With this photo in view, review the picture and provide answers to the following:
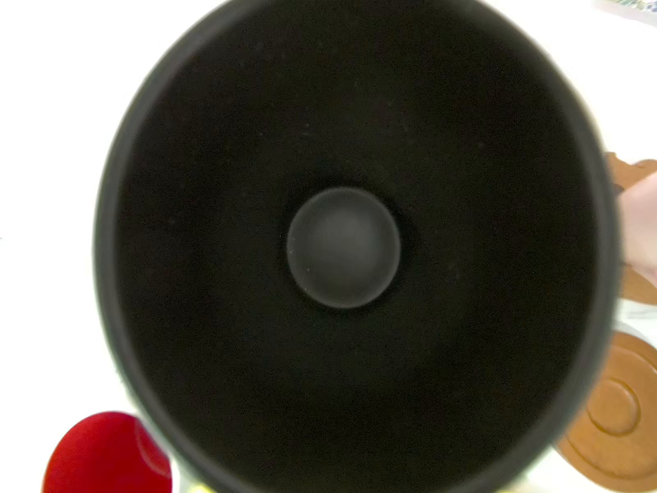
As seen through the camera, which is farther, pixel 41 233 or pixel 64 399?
pixel 41 233

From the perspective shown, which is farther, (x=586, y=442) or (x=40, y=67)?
(x=40, y=67)

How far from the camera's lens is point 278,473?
0.055m

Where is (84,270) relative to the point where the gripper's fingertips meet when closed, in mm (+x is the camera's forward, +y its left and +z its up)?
(177, 237, 24)

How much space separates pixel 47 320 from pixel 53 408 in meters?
0.074

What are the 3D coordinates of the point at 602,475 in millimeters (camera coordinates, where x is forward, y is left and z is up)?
(214, -206, -161)

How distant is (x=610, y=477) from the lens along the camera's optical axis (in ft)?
0.700

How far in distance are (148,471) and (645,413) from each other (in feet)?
1.250

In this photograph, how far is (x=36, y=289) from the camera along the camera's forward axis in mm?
275

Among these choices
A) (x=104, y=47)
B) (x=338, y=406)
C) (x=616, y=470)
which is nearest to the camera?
(x=338, y=406)

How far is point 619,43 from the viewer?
0.858 feet

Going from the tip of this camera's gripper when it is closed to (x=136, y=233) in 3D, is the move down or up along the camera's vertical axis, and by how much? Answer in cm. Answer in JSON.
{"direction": "up", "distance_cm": 4.8}

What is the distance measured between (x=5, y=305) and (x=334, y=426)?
0.375 m

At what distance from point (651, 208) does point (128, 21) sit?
1.686ft

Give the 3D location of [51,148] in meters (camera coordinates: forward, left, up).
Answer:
(0.293, 0.295, 0.099)

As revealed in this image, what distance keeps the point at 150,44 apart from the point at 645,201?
0.474 m

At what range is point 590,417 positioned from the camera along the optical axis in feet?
0.723

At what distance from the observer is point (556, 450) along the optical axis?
0.226 meters

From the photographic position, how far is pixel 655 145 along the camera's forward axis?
0.247 meters

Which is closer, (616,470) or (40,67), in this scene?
(616,470)

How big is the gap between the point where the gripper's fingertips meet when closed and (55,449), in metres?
0.190

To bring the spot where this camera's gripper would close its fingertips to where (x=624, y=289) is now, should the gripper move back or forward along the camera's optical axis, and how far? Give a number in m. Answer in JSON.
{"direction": "forward", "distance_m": 0.134}

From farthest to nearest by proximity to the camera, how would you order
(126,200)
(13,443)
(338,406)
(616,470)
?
(13,443) → (616,470) → (338,406) → (126,200)

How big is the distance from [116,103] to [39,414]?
0.290m

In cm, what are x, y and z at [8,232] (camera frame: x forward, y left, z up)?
(28.4, 32.5, 1.3)

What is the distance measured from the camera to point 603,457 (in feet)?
0.707

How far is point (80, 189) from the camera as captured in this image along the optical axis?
0.284 metres
